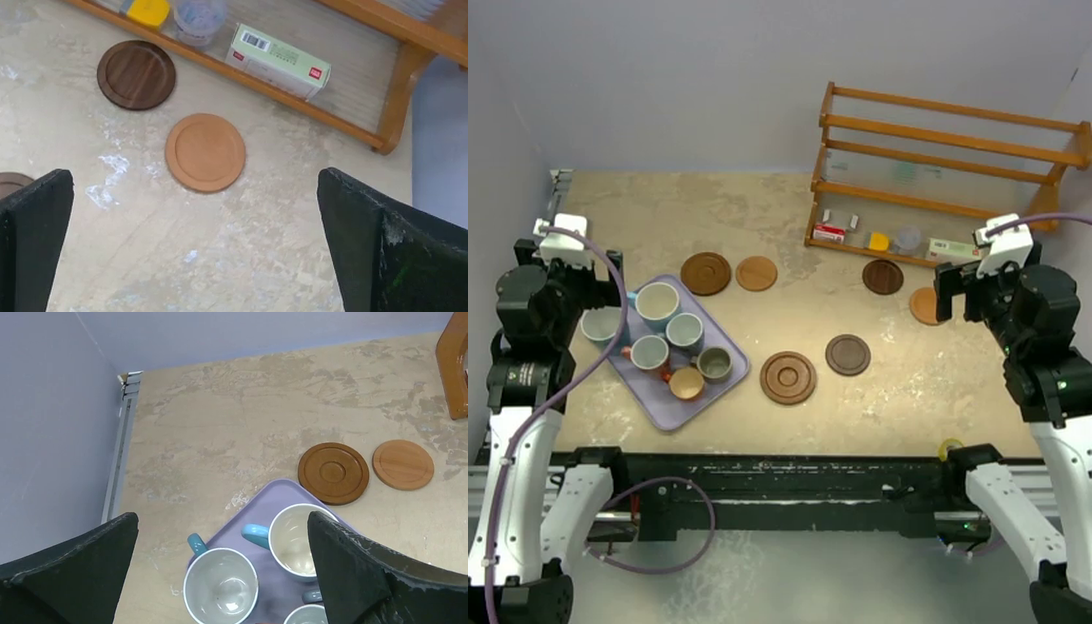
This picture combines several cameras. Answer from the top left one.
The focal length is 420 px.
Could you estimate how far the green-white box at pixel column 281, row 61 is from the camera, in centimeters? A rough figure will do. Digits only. 46
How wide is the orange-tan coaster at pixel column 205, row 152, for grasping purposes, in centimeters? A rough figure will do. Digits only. 9
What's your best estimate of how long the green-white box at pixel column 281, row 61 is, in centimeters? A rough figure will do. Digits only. 11
